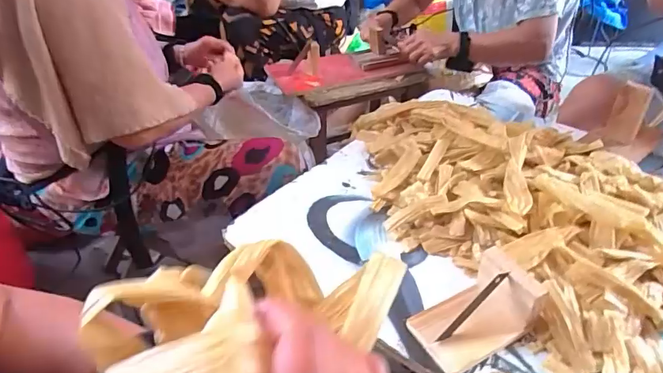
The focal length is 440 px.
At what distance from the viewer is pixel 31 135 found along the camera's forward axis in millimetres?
770

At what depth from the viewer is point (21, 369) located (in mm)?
313

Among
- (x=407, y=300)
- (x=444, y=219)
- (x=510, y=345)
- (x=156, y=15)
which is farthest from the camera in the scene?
(x=156, y=15)

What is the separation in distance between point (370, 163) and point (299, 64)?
54.2 centimetres

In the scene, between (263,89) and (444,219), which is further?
(263,89)

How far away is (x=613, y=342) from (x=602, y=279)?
0.226ft

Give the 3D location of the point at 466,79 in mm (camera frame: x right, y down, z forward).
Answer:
(380, -298, 1233)

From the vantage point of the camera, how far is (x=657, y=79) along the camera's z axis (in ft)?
3.27

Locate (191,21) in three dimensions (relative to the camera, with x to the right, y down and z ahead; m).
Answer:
(-0.578, -0.686, 1.931)

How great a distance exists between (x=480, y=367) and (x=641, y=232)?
269 millimetres

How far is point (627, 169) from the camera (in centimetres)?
61.5

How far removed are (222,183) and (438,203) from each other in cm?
40.2

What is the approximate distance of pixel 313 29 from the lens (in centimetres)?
174.5

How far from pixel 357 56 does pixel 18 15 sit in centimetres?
79.3

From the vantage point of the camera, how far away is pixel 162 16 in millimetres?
1480

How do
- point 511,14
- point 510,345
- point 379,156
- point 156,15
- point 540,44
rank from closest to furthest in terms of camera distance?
point 510,345 < point 379,156 < point 540,44 < point 511,14 < point 156,15

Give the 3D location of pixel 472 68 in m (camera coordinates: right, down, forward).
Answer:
(0.389, -0.321, 1.206)

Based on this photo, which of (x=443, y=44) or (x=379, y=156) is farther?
(x=443, y=44)

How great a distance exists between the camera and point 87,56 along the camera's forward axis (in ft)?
2.24

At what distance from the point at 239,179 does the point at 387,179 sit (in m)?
0.28

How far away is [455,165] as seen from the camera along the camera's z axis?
0.66 metres

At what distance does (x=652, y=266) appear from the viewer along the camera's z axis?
46.8 centimetres

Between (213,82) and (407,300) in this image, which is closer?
(407,300)
